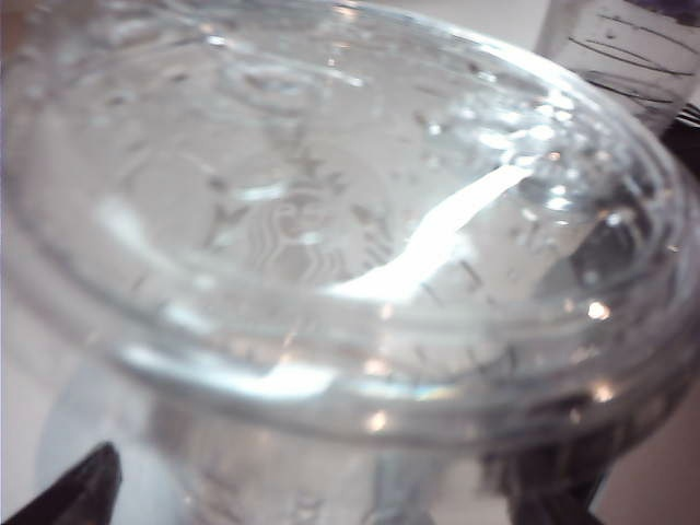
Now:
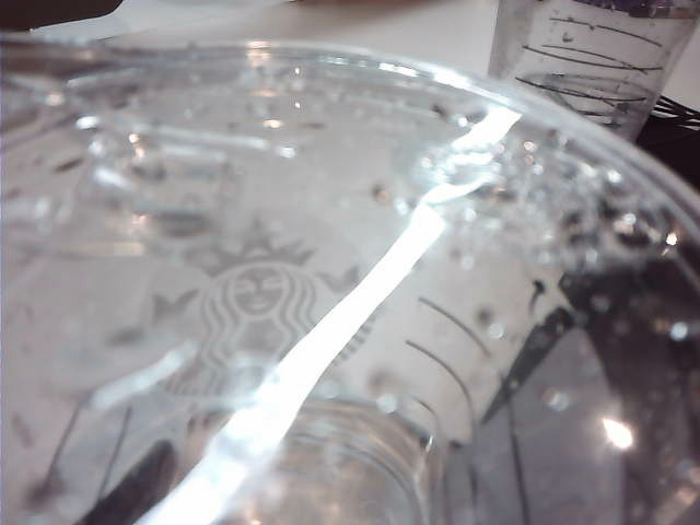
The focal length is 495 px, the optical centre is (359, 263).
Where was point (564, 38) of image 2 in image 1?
[608, 35]
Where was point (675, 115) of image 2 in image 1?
[699, 125]
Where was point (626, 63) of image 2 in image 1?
[660, 66]
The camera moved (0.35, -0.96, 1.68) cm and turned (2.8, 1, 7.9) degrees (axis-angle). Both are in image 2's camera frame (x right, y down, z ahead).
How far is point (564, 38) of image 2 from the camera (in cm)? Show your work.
Match in image 1: (608, 35)
Lens distortion: small
Corrected for the turn = (608, 35) rotated by (-2.8, -1, -7.9) degrees = (561, 35)
Disparity in x = 561 - 564 = -3 px, too small to triangulate
Depth ~ 19.9 cm
